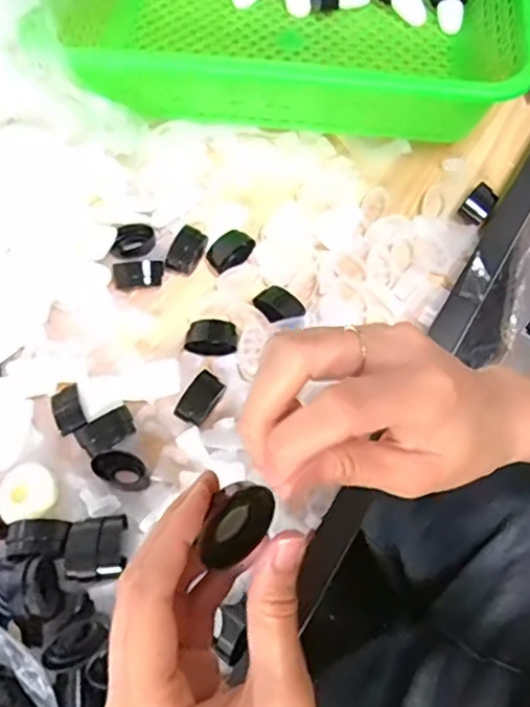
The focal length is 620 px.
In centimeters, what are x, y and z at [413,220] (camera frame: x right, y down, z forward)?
(10.9, -9.8, 44.7)

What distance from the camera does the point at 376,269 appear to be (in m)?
0.435

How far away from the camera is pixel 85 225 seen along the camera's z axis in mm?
427

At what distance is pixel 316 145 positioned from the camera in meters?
0.474

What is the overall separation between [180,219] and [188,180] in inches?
1.34

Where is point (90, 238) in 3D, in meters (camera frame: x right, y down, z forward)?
(-0.119, -0.079, 0.428)

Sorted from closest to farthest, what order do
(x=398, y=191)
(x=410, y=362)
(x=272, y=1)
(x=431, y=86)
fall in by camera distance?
(x=410, y=362), (x=431, y=86), (x=398, y=191), (x=272, y=1)

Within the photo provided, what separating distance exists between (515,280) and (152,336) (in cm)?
27.8

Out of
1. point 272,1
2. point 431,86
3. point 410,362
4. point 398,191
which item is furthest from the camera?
point 272,1

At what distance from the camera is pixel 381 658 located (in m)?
0.471

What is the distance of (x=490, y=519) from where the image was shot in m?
0.481

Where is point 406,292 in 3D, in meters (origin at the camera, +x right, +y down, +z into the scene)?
(0.097, -0.042, 0.424)

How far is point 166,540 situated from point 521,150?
39.5cm

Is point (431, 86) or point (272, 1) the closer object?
point (431, 86)

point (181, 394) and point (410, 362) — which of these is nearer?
point (410, 362)

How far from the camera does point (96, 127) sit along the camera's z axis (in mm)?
422

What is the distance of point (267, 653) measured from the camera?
225mm

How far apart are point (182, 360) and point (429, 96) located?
243 mm

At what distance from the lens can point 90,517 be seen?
37.0cm

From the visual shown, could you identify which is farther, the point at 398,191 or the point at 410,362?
the point at 398,191

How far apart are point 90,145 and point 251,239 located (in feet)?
0.418

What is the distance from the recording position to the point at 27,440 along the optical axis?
39.6cm

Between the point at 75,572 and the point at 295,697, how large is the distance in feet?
0.573
